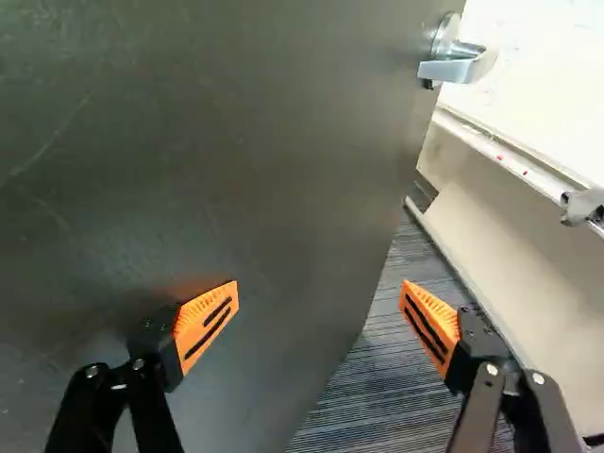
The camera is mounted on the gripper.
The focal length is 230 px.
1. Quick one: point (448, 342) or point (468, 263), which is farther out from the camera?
Point (468, 263)
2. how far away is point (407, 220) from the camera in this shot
Roughly 155 centimeters
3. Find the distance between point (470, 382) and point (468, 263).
Roughly 130 centimeters
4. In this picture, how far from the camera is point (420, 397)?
Roughly 82 centimeters
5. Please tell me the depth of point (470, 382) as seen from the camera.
Roughly 10 centimeters
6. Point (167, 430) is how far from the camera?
Roughly 8 centimeters
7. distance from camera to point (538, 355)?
Roughly 83 centimeters
